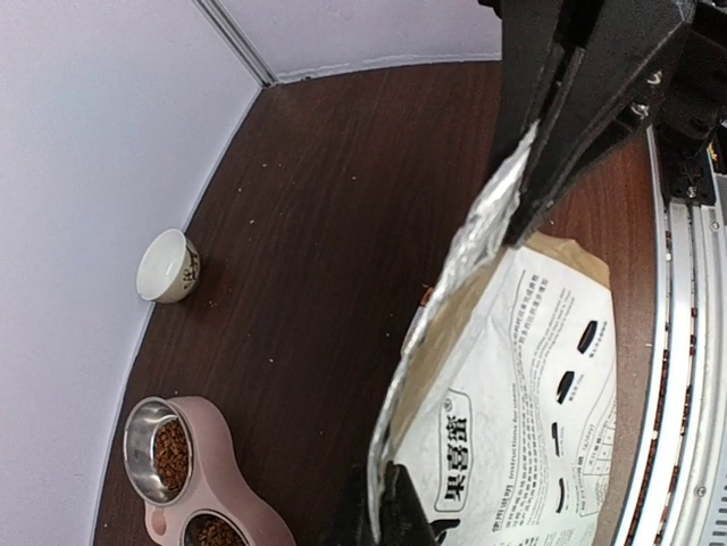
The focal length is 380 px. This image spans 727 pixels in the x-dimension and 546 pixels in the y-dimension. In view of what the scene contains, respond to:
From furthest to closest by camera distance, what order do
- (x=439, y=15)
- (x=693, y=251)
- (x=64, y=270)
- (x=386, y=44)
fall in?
(x=386, y=44) > (x=439, y=15) > (x=64, y=270) > (x=693, y=251)

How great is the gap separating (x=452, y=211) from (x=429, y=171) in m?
0.072

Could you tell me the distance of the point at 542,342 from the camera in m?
0.169

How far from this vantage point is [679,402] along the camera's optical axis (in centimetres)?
27.0

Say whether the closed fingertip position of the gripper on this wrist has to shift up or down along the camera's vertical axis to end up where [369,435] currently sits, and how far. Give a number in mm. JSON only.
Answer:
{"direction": "down", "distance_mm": 101}

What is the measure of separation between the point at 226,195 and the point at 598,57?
63.8cm

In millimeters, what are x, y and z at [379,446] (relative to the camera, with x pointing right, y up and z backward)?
(1, -37, -83)

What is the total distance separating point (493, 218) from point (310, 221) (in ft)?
1.464

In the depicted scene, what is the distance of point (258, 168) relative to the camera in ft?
2.001

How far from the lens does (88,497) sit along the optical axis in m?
0.481

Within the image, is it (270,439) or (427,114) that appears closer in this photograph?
(270,439)

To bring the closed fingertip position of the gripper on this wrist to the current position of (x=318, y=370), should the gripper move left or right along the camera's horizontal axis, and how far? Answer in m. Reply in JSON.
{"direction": "left", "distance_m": 0.064}

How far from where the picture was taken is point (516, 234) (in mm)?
97

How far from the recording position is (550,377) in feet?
0.564

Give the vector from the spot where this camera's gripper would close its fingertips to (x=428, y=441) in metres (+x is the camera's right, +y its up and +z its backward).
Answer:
(0.016, 0.004, -0.020)

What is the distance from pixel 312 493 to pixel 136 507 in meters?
0.333

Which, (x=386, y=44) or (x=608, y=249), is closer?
(x=608, y=249)

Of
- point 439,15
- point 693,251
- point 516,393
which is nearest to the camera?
point 516,393

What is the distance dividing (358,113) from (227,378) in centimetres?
44.2

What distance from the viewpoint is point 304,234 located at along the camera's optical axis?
1.671ft

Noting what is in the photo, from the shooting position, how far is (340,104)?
1.966ft

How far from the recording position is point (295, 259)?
0.498m

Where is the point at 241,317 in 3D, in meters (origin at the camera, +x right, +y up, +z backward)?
(-0.180, -0.044, -0.498)

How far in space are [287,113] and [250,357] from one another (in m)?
0.448

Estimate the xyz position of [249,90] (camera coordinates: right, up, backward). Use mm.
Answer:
(-271, 423, -731)

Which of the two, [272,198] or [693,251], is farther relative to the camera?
[272,198]

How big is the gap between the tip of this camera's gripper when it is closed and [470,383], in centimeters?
5.6
